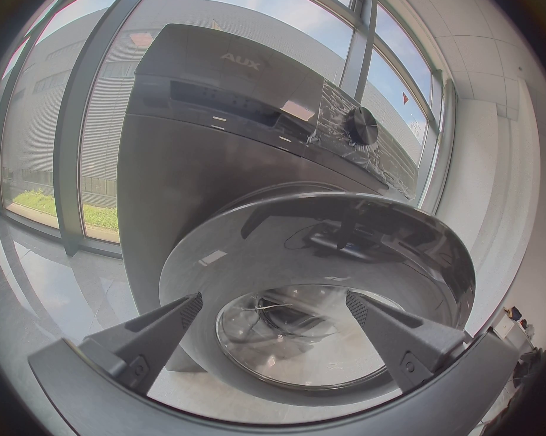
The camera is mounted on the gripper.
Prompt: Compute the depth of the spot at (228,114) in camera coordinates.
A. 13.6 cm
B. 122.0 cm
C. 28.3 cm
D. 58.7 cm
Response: A. 13.6 cm

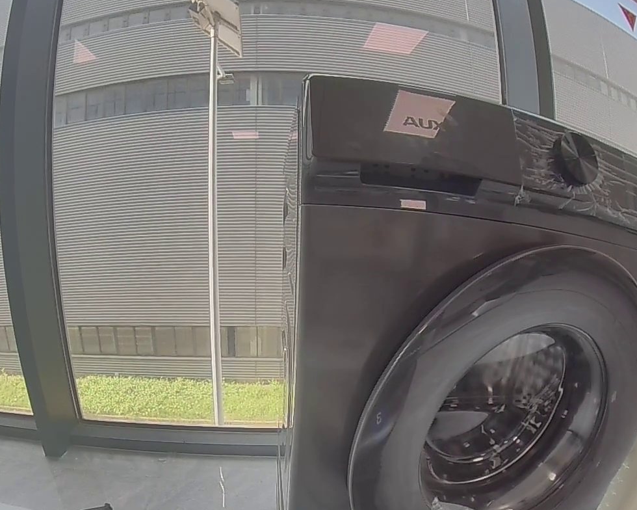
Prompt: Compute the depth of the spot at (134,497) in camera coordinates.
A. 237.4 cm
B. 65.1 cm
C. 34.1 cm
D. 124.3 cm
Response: B. 65.1 cm

